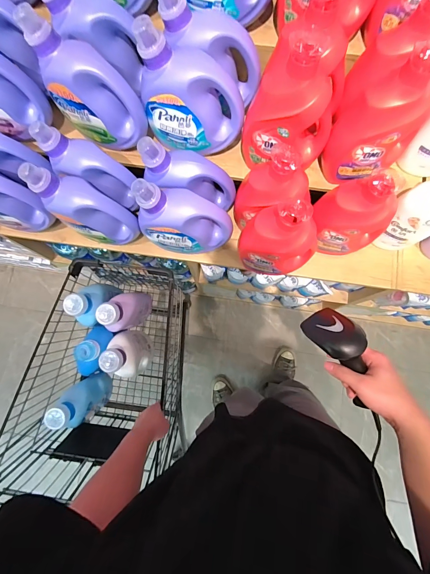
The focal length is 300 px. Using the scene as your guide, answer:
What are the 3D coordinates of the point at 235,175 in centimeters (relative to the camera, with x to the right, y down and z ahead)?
(5.6, -30.2, 82.0)

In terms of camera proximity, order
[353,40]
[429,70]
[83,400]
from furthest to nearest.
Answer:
[83,400] > [353,40] > [429,70]

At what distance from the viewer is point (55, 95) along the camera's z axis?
0.70m

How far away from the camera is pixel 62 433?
3.208 ft

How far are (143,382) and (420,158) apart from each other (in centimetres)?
113.4

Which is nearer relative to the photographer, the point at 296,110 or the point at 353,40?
the point at 296,110

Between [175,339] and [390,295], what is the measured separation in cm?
78.2

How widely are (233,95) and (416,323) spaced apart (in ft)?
4.80

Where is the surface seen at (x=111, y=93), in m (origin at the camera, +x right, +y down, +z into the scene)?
(-0.234, -0.435, 0.676)

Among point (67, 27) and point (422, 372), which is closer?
point (67, 27)

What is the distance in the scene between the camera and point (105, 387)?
3.589ft

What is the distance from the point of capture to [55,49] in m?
0.63

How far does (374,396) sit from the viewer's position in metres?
0.43

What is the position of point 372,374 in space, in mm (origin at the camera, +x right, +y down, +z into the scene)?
(235, 131, 448)

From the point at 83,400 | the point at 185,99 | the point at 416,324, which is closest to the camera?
the point at 185,99

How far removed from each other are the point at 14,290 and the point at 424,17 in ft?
6.87

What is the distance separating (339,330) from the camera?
46.7 centimetres

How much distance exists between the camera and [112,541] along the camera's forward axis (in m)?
0.27

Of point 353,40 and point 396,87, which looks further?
point 353,40

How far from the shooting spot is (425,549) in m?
0.38

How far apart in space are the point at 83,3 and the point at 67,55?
139 mm

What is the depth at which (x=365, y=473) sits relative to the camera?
1.640 feet

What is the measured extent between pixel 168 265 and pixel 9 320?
134.1 centimetres
